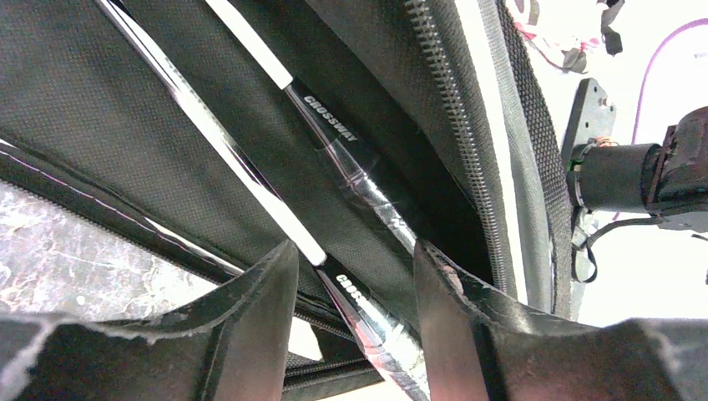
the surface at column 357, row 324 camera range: 153 millimeters.
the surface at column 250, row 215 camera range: 183 millimeters.
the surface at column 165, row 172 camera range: 165 millimeters.
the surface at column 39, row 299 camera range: 145 millimeters.
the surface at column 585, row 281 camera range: 367 millimeters.
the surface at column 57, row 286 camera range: 148 millimeters.
